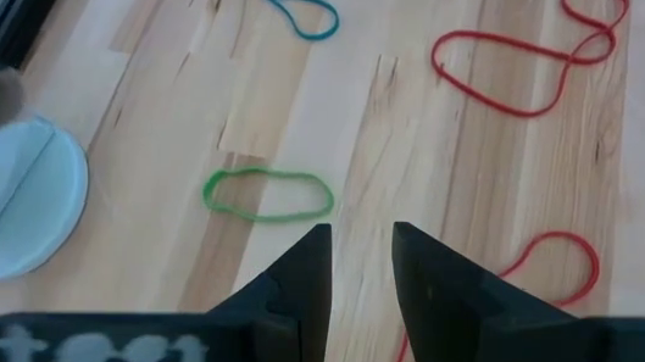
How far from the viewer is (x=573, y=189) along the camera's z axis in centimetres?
19.1

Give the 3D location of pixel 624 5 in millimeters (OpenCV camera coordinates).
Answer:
(168, -97, 212)

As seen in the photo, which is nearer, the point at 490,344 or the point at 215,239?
the point at 490,344

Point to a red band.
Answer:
(552, 272)

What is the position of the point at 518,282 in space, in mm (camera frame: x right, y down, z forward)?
(92, 48, 184)

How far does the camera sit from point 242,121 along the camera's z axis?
24.4cm

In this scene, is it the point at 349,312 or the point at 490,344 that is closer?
the point at 490,344

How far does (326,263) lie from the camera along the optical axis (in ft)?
0.277

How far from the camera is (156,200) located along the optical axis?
0.788 feet

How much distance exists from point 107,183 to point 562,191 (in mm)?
262

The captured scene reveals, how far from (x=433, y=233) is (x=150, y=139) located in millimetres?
184

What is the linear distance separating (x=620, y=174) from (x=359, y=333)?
5.85 inches

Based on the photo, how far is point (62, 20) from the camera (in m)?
0.309

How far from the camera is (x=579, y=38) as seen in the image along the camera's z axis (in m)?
0.213

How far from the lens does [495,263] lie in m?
0.189

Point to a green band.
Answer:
(268, 193)

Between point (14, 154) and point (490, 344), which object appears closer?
point (490, 344)

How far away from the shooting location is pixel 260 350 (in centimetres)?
3.6

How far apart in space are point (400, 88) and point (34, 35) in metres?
0.289
